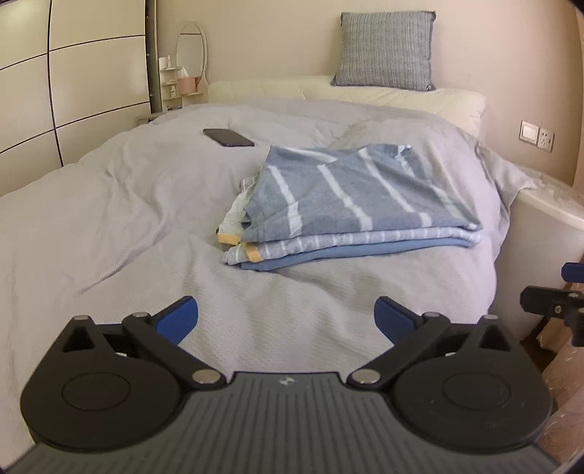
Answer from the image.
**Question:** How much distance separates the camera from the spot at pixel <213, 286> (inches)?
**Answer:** I'd estimate 10.3 in.

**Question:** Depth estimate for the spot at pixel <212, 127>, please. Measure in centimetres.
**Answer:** I'd say 68.1 cm.

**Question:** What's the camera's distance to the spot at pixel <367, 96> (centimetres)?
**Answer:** The spot at pixel <367, 96> sits about 90.1 cm away.

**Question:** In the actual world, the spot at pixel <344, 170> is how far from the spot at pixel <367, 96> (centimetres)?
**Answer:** Around 66.3 cm, point to point.

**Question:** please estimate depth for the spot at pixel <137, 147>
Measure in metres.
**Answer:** 0.639 m from the camera.

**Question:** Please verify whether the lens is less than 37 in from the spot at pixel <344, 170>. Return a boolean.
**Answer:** True

